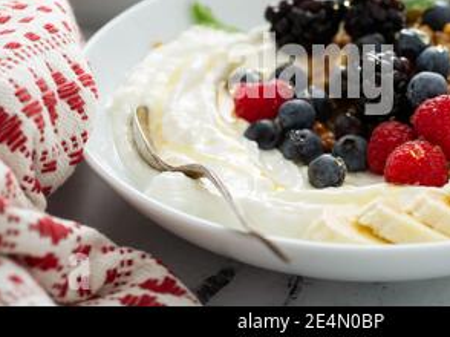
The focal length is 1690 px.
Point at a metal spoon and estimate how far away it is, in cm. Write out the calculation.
Location: (192, 173)
Edge pixels: (132, 123), (288, 258)
Span in pixels = √((288 − 132)² + (258 − 123)²) = 206 px
True span ≈ 7.6 cm
Distance from the camera = focal length × true span / span in pixels = 1690 × 7.6 / 206 = 62.3 cm
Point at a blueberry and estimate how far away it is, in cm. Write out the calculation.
Location: (302, 146)
Edge pixels: (280, 146), (322, 146)
Span in pixels = 322 − 280 = 42 px
True span ≈ 1.5 cm
Distance from the camera = focal length × true span / span in pixels = 1690 × 1.5 / 42 = 60.4 cm
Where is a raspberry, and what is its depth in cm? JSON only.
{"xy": [449, 124], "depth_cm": 61.0}
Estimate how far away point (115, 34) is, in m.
0.690
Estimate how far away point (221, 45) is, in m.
0.693
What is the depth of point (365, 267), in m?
0.549
